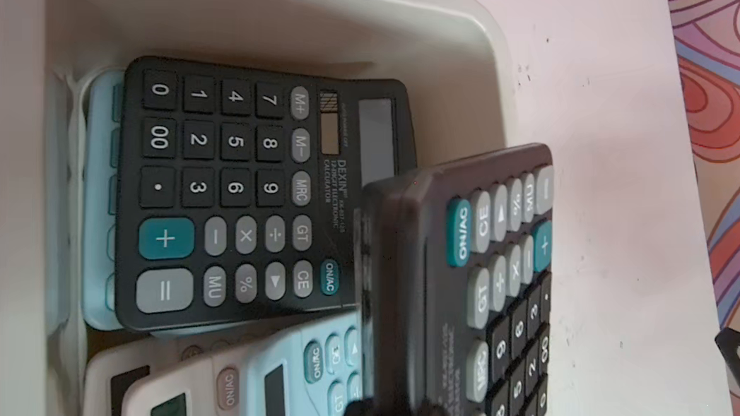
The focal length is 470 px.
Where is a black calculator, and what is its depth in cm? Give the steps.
Pixel: (249, 151)
Endpoints: (257, 319), (271, 72)
Size in the image = √((271 - 257)² + (319 - 72)²) = 247 px
Real size ≈ 11.6 cm
Distance = focal length × real size / size in the image = 470 × 11.6 / 247 = 22.1 cm
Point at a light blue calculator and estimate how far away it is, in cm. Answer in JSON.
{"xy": [302, 372], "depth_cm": 22.3}
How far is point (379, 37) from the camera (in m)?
0.245
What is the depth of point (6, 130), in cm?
13.7
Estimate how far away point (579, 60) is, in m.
0.529
